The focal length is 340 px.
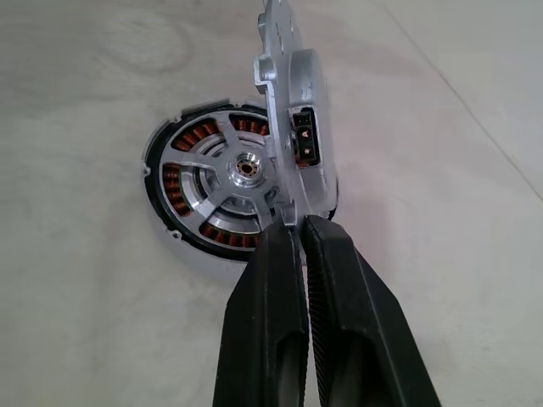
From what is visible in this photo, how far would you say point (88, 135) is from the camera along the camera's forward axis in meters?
0.181

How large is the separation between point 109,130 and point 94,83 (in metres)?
0.038

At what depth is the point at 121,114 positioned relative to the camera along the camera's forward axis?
19.3 centimetres

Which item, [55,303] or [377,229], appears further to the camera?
[377,229]

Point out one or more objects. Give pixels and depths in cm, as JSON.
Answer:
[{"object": "lid", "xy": [293, 127], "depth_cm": 10.8}, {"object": "motor housing", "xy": [216, 191], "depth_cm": 15.3}]

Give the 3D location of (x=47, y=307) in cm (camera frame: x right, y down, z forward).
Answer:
(-9.3, 4.4, 14.1)

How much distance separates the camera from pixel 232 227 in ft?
0.502

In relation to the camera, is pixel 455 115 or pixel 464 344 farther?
pixel 455 115

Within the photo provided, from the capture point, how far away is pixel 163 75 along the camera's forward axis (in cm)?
21.5

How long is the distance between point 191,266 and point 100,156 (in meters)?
0.077

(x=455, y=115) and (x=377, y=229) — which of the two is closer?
(x=377, y=229)

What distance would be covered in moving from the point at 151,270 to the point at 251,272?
101 mm

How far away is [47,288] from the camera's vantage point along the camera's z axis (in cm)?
14.4

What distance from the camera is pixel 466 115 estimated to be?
25.9 cm

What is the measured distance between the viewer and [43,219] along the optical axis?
0.156 m

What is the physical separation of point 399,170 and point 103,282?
0.592ft

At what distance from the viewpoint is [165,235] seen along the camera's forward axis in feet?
0.545

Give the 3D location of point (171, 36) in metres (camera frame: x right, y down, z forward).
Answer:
(-0.066, -0.116, 0.231)
